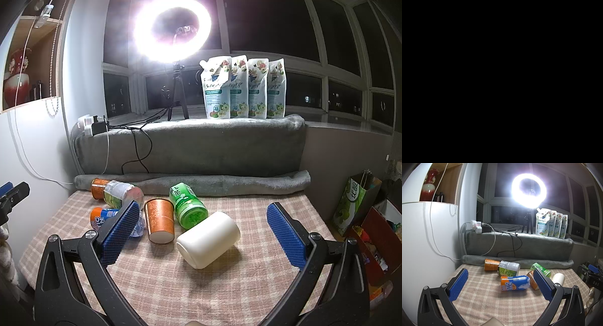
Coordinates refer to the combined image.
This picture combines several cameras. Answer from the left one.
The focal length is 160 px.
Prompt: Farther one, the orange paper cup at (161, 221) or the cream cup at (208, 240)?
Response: orange paper cup

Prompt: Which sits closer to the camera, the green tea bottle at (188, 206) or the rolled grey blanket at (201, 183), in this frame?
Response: green tea bottle

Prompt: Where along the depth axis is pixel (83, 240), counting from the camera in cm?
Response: 5.6

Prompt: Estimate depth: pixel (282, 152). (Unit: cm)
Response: 40.9

